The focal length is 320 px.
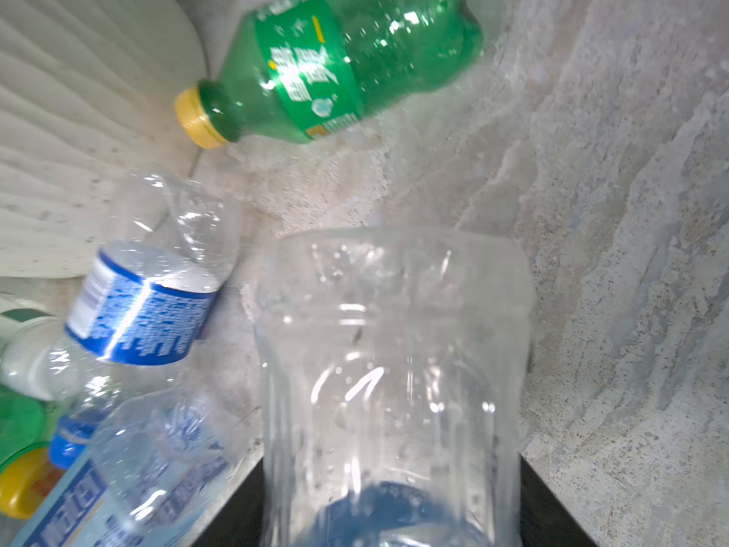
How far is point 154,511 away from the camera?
148 mm

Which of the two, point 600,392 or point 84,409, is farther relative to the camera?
point 84,409

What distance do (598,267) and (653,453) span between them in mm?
82

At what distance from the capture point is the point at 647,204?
0.148 metres

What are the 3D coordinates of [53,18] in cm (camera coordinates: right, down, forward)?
(-12.9, -9.9, 14.6)

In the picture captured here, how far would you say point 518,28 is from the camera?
17.6 cm

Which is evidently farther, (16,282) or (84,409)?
(16,282)

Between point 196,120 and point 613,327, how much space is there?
234 millimetres

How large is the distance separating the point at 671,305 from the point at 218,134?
0.243 m

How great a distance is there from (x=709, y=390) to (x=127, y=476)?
0.258 m

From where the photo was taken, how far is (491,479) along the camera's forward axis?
0.073 m

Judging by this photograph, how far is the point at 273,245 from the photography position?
0.673 feet

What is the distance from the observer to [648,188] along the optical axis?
149 mm

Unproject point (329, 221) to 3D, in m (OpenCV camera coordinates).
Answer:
(-0.020, -0.029, 0.196)

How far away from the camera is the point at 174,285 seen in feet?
0.544

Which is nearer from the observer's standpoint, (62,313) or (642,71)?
(642,71)

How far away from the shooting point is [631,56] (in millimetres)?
158

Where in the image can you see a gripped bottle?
(390, 361)
